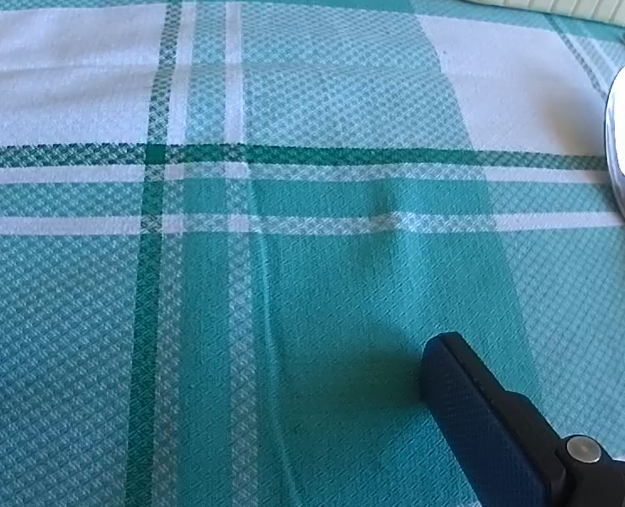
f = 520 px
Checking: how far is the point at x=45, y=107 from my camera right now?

Roughly 0.136 meters.

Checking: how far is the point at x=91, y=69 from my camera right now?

Roughly 0.148 meters.

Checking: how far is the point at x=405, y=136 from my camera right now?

Roughly 0.157 meters.

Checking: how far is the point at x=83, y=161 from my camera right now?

Roughly 0.130 meters.

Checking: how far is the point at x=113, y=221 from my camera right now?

Roughly 0.124 meters.

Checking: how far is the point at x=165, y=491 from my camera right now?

Roughly 0.096 meters.

